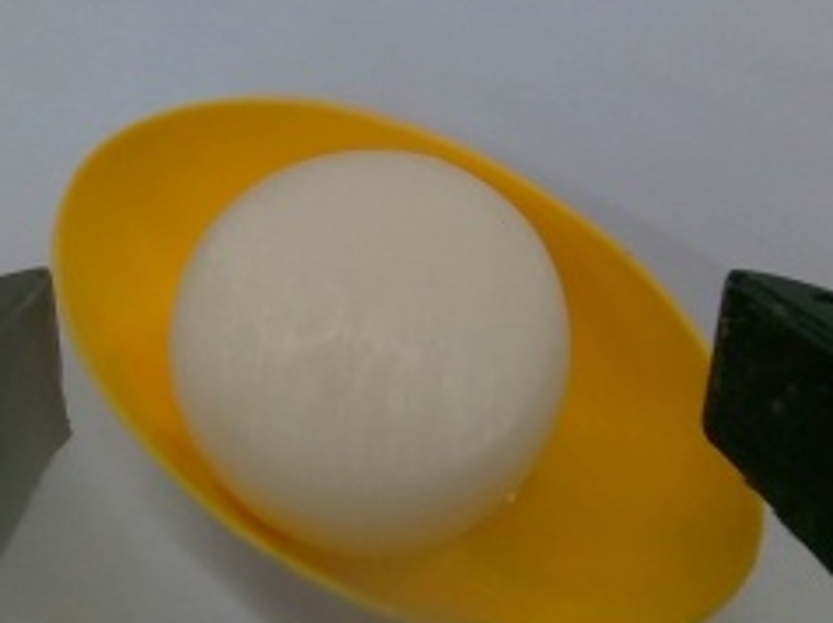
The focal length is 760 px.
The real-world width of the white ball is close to 2.5 inches.
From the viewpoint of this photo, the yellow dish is 4.7 inches away.
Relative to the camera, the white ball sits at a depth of 4.6 inches.
